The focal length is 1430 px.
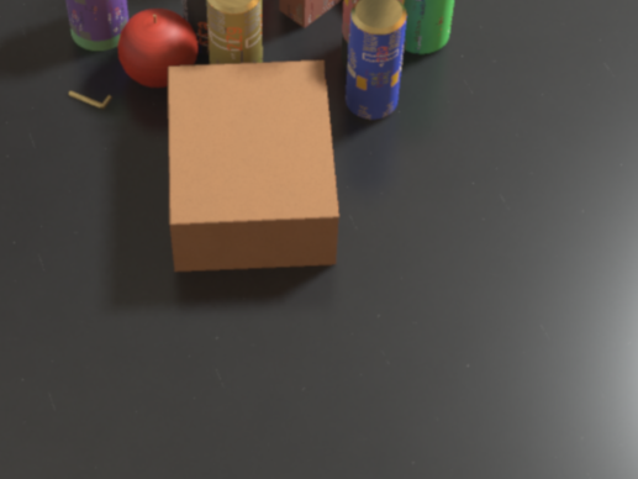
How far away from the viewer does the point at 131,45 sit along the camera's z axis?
1.43m

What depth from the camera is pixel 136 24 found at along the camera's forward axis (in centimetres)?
143.1

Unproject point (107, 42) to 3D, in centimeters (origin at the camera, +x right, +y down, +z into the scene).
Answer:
(-22.2, -20.7, 149.7)

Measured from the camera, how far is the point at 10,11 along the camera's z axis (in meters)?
1.53

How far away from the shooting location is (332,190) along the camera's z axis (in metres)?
1.31

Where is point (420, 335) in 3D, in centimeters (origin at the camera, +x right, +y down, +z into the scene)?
(9.2, 8.7, 131.4)

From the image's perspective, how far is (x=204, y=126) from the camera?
1348mm

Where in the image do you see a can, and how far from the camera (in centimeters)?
(235, 20), 136.9 centimeters

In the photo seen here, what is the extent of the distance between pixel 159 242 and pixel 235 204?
108 mm

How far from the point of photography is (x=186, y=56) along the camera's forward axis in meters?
1.44

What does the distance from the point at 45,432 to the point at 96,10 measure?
45.4 cm

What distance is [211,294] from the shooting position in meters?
1.33

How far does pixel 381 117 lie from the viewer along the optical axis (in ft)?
4.77

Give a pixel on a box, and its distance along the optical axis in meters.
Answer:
[251, 167], 1.322 meters

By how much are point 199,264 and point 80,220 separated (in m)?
0.13
